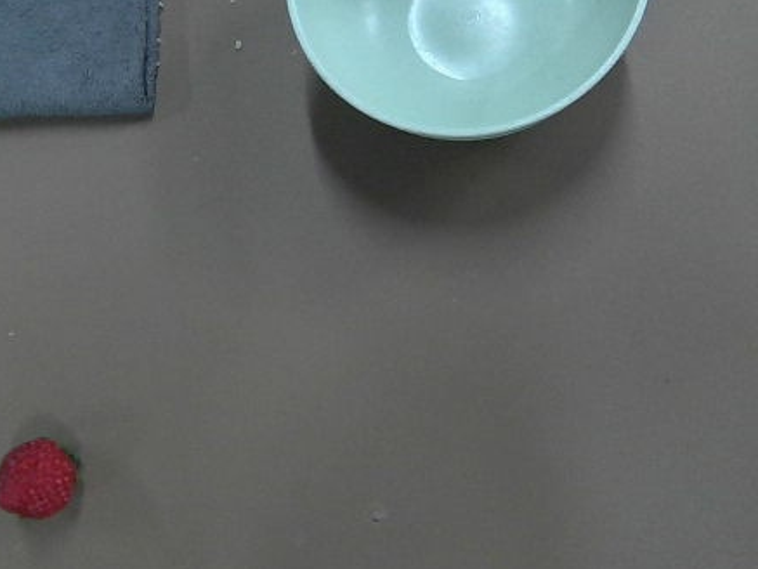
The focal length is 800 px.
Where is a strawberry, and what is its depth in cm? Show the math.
Location: (39, 477)
Opposite edges: (36, 438), (36, 519)
Span in the image = 519 - 438 = 81 px
Actual span ≈ 3.2 cm
Depth = focal length · actual span / span in the image = 800 · 3.2 / 81 = 31.6 cm
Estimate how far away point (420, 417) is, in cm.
32.5
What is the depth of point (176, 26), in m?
0.374
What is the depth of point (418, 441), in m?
0.324
